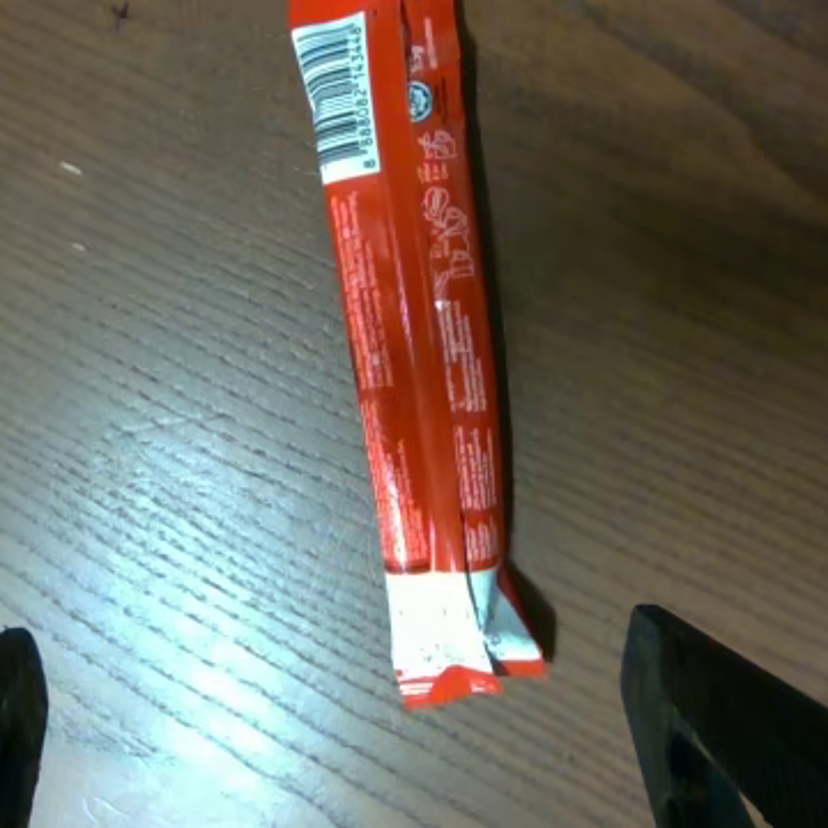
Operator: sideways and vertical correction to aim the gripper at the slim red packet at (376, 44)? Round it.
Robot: I'd say 1 centimetre right and 8 centimetres up.
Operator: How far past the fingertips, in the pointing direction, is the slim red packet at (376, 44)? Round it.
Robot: Roughly 9 centimetres ahead of the tips.
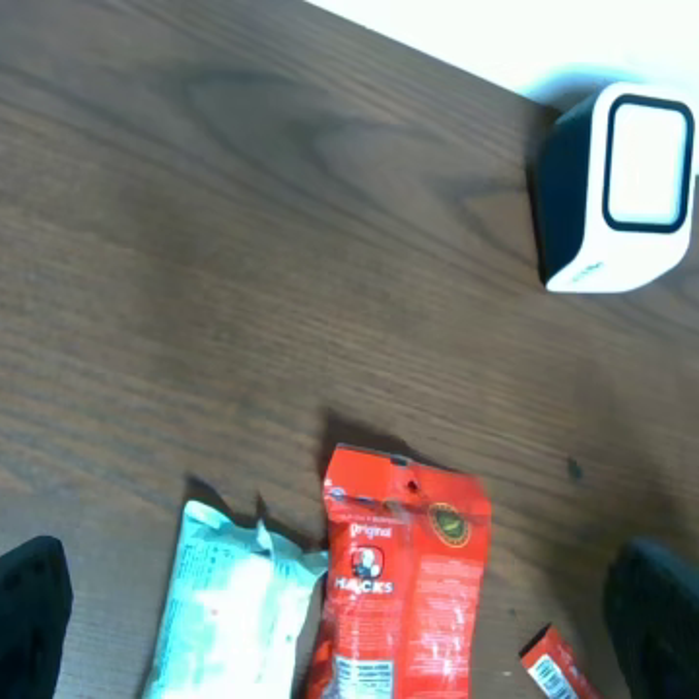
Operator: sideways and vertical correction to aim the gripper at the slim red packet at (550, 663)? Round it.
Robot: I'd say 14 centimetres right and 28 centimetres down.
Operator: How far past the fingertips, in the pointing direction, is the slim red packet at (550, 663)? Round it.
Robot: Roughly 20 centimetres ahead of the tips.
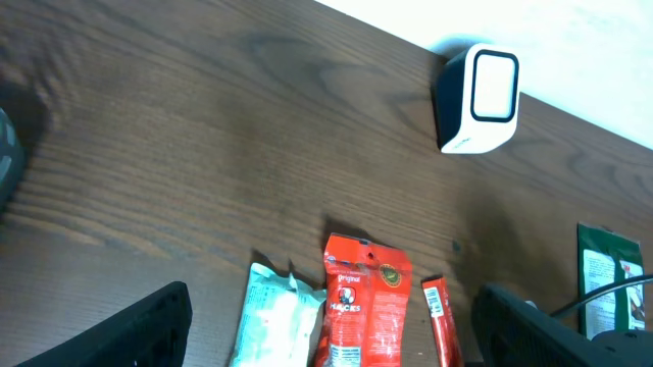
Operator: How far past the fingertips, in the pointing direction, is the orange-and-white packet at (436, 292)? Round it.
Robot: Roughly 24 centimetres ahead of the tips.
